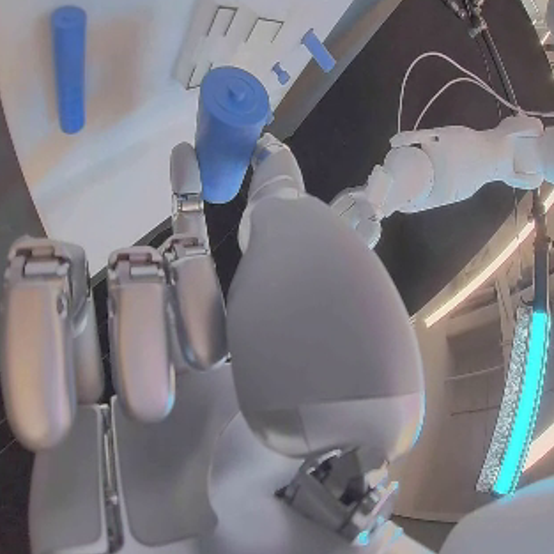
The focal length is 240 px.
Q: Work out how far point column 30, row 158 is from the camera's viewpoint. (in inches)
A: around 2.9in
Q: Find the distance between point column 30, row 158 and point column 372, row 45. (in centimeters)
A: around 76.7cm
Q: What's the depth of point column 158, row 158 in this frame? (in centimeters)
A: around 19.7cm
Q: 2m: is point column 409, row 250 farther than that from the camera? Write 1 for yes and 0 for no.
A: 0
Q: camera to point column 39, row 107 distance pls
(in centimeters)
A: around 6.0cm
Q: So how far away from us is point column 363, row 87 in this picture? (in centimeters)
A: around 59.6cm
